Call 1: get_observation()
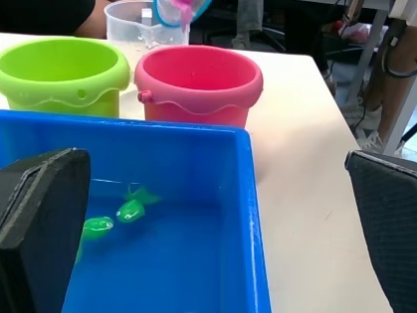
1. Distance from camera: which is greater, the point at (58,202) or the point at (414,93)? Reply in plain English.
The point at (414,93), it's more distant.
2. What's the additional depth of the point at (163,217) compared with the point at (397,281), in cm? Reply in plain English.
by 21.7 centimeters
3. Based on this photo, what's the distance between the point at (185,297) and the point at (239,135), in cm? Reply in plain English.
11.7 centimeters
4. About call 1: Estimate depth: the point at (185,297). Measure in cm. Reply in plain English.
Looks like 23.3 centimeters.
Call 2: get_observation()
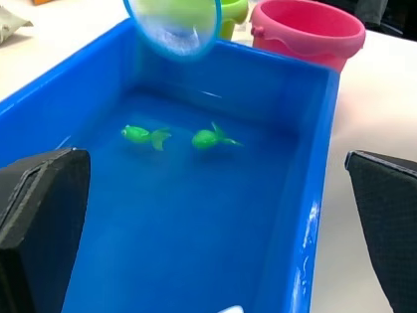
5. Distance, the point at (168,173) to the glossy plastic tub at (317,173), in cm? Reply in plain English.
The distance is about 12.1 centimeters.
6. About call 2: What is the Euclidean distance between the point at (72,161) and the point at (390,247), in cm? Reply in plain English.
It's about 6.8 centimeters.
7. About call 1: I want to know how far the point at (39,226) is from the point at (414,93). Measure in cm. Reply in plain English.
~141.0 centimeters
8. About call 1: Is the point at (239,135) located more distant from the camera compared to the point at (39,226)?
yes
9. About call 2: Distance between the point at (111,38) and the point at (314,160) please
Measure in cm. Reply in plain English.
Best guess: 18.8 centimeters.
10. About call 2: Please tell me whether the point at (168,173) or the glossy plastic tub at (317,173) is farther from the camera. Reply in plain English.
The point at (168,173) is further.
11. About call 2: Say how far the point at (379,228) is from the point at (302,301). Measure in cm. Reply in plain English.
approx 7.7 centimeters
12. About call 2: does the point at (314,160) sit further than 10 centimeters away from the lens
yes
